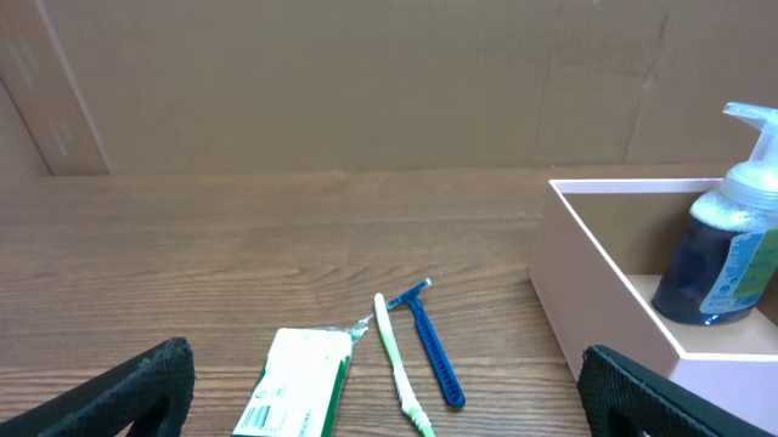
<question>side-to-side offset of the box near (614, 220) from fingertips
Use cm.</question>
<answer>right: 19.7</answer>
<question>side-to-side offset of the blue razor from fingertips
Use cm.</question>
<answer>right: 1.7</answer>
<question>side-to-side offset of the green toothbrush from fingertips
Use cm.</question>
<answer>right: 1.4</answer>
<question>Please tell me the depth of the green toothbrush as seen from the camera. Use cm. Number only.</question>
<answer>25.4</answer>
<question>How far forward, along the gripper's axis, is the blue razor from the tips of the jaws (cm)? Number only.</question>
<answer>21.3</answer>
